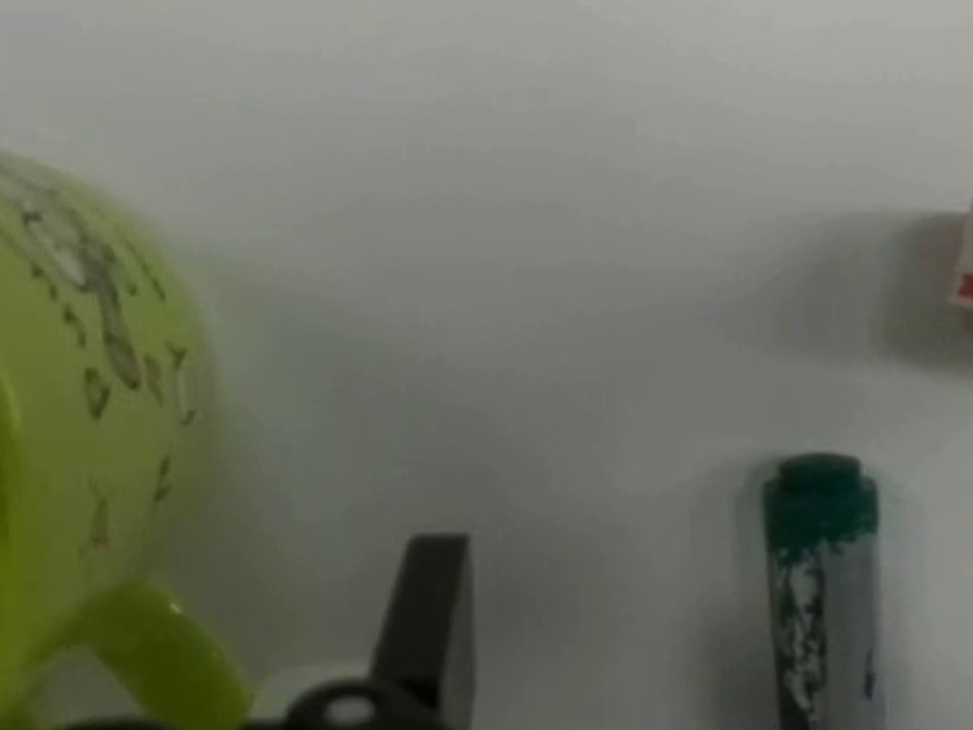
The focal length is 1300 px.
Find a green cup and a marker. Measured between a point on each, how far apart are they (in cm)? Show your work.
Green cup: pixel (123, 320), depth: about 17.6 cm
Marker: pixel (824, 665), depth: about 22.1 cm
Offset across the image: about 11.7 cm
Depth offset = 22.1 - 17.6 = 4.5 cm
Total distance = sqrt(offset across the image^2 + depth offset^2) = sqrt(11.7^2 + 4.5^2) = 12.5 cm
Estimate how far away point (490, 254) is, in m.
0.23
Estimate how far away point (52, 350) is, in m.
0.14
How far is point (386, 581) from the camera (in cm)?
23.2
